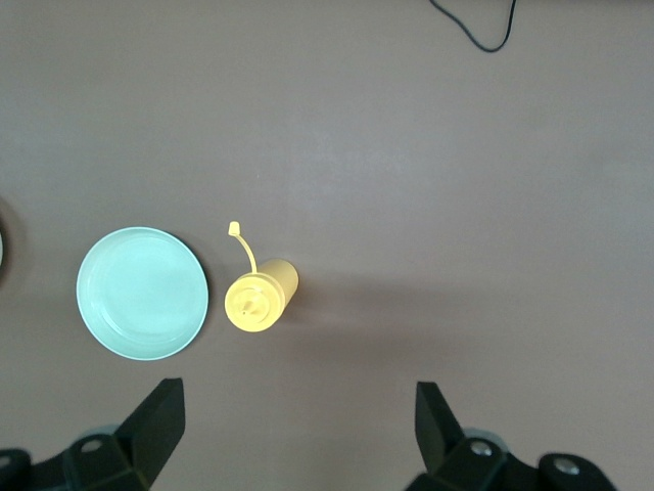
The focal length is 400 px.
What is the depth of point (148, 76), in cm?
57.5
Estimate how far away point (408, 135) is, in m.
0.563
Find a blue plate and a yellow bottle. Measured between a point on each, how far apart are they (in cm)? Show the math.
Blue plate: at (141, 281), depth ~ 59.4 cm
Yellow bottle: at (258, 299), depth ~ 41.8 cm
Offset in the image plane ~ 20.8 cm
Depth offset = 59.4 - 41.8 = 17.6 cm
Straight-line distance = sqrt(offset in the image plane**2 + depth offset**2) = sqrt(20.8**2 + 17.6**2) = 27.2 cm
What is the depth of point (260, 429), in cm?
61.1
